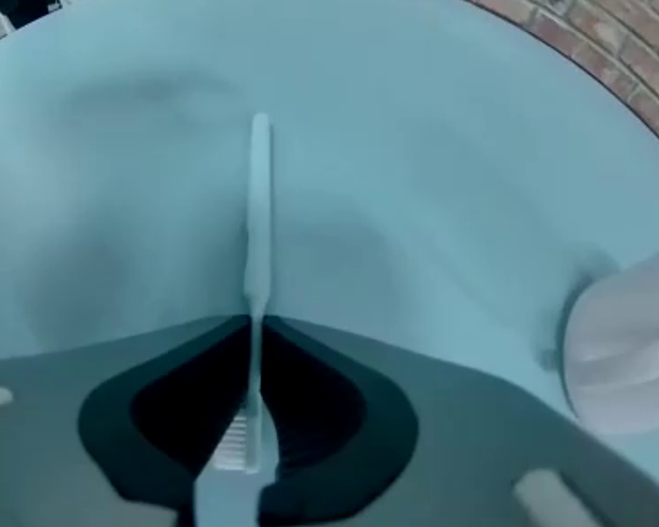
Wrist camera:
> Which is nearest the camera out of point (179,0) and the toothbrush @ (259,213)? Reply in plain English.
Weighing point (179,0) against the toothbrush @ (259,213) for camera distance, the nearer is the toothbrush @ (259,213).
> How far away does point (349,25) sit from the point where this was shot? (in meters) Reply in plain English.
Point (349,25) has a depth from the camera of 0.226 m.
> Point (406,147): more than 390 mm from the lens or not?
No.
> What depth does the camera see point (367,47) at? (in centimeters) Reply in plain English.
The range from the camera to point (367,47) is 20.9 cm.
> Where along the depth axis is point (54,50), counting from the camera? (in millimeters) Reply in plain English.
Measured from the camera, point (54,50) is 131 mm away.
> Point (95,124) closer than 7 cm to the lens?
No.
